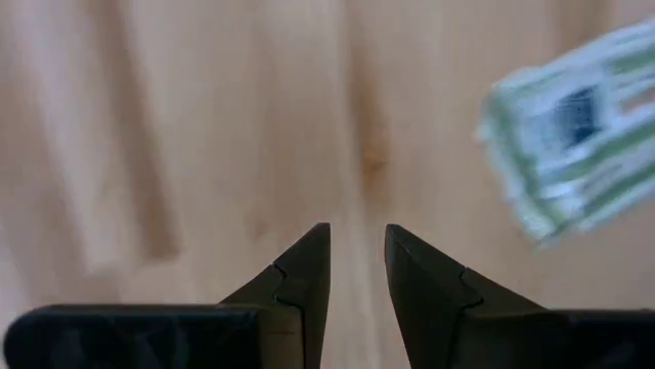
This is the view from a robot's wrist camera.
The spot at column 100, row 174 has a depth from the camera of 148 mm.
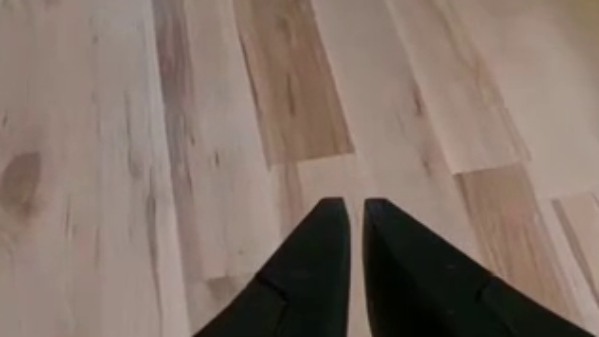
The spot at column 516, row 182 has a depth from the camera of 299 mm.
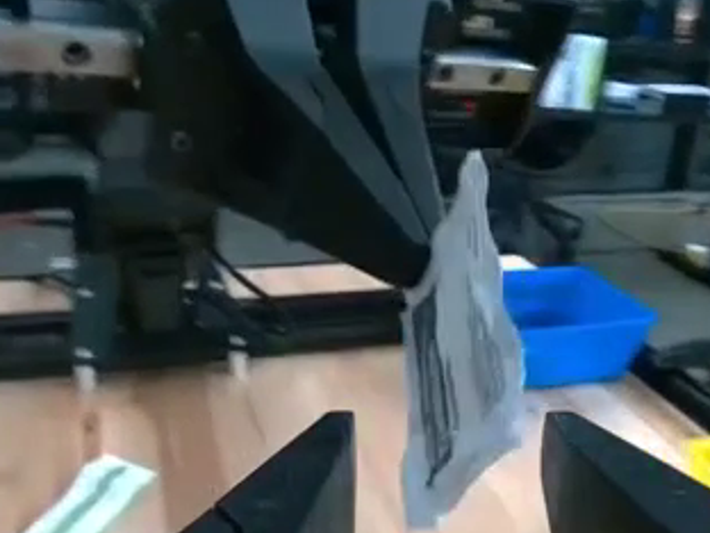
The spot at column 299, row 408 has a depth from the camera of 511 mm.
